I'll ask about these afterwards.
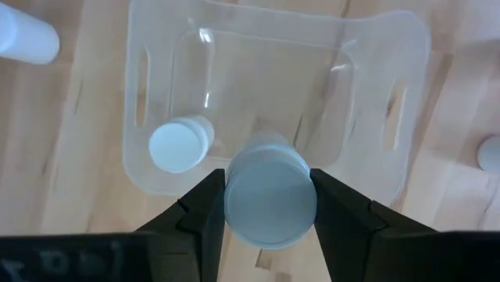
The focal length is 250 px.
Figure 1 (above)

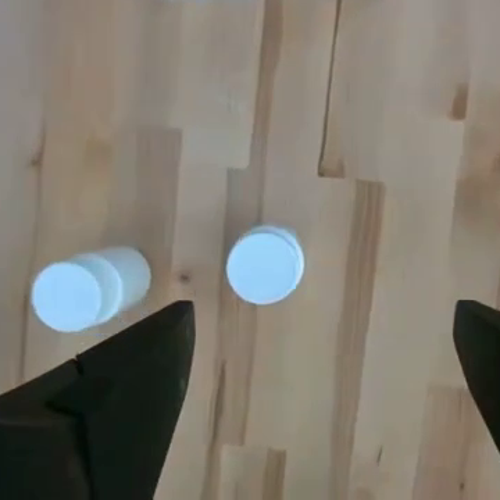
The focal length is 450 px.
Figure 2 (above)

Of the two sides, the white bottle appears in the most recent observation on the left.
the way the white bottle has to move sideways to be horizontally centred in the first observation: right.
